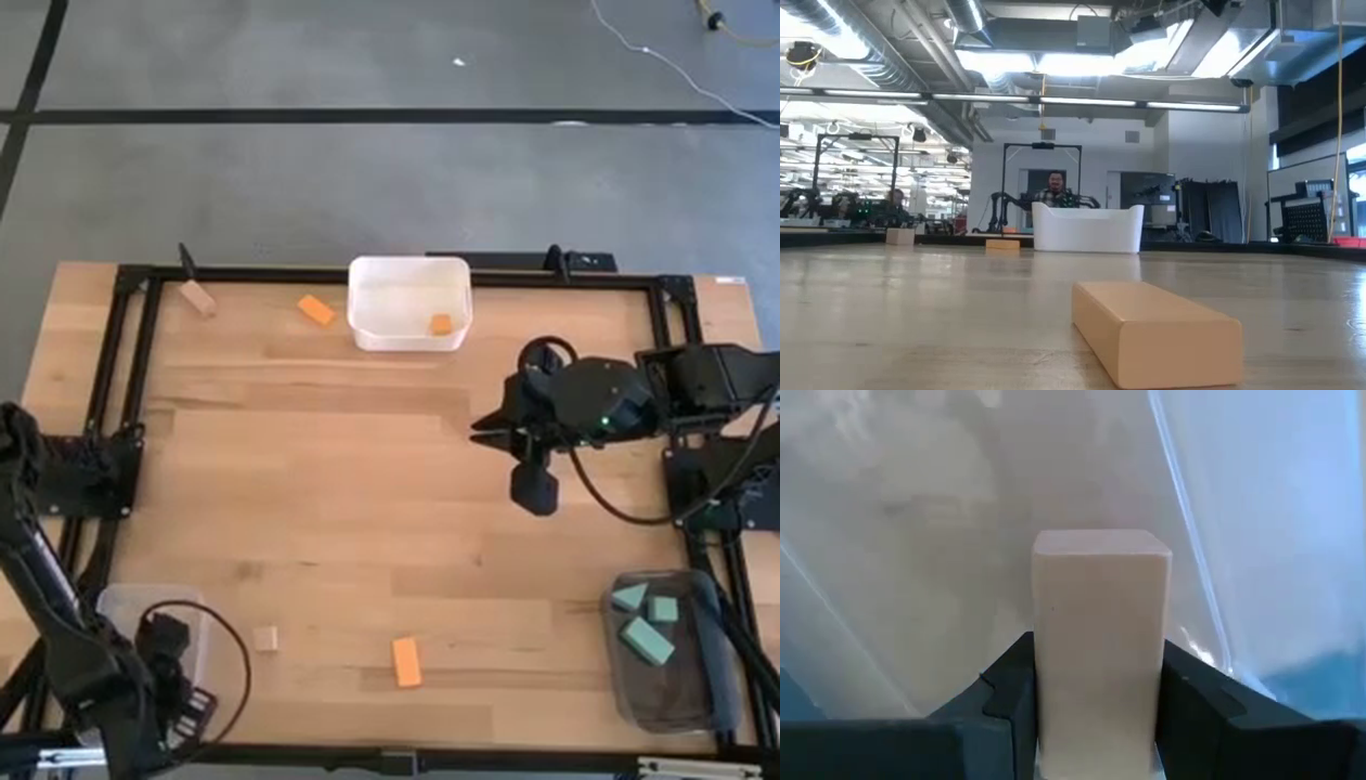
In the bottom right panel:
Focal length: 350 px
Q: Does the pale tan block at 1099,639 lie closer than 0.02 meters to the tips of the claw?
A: no
